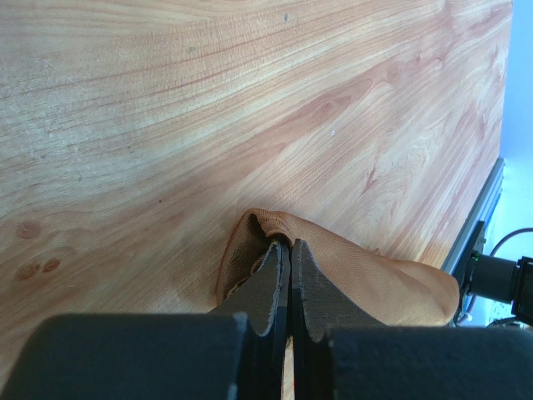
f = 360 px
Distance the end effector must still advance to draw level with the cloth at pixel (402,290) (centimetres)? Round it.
2

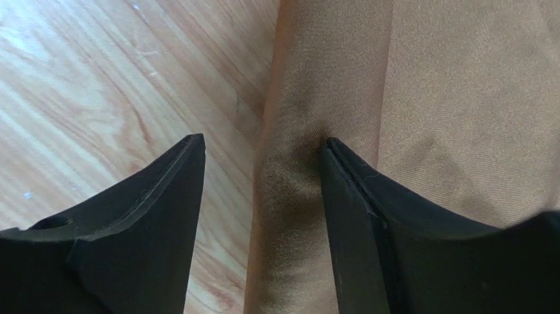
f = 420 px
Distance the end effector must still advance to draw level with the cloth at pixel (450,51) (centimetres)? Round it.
5

